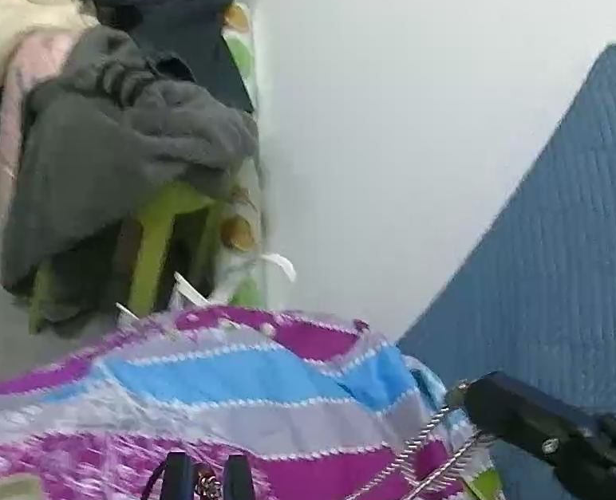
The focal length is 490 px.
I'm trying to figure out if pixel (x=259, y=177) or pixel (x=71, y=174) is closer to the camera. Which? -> pixel (x=71, y=174)
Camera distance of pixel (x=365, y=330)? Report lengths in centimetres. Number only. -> 55.1
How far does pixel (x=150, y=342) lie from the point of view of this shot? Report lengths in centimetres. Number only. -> 46.1
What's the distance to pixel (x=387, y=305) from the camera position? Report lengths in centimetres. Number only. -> 69.4
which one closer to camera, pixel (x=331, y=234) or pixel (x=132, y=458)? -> pixel (x=132, y=458)
